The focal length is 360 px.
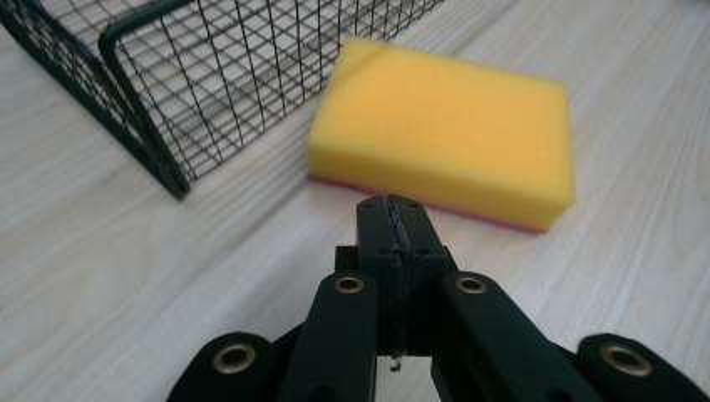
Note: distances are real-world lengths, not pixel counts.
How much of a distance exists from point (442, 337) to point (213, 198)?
0.411 feet

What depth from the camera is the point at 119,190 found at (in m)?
0.162

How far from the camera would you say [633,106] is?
20.9cm

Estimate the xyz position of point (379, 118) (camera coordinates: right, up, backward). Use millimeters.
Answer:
(10, 35, -154)

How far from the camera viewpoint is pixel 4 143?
0.171m

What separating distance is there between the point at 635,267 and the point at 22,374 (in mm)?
245

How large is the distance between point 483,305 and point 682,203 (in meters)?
0.181

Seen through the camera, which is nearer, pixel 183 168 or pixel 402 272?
pixel 402 272

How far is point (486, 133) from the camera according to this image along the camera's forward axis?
15.4 cm

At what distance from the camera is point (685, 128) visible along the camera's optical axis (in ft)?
0.667

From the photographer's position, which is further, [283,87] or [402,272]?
[283,87]

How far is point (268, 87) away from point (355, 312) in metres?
0.164

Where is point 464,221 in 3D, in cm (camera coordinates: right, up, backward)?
(5.0, -0.9, -16.5)

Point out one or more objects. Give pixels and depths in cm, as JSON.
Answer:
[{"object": "sponge", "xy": [449, 151], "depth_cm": 14.8}]

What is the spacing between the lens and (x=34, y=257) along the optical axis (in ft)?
0.479

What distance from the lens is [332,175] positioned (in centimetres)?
16.3

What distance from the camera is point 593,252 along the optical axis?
0.162 meters

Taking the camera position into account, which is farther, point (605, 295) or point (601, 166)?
point (601, 166)
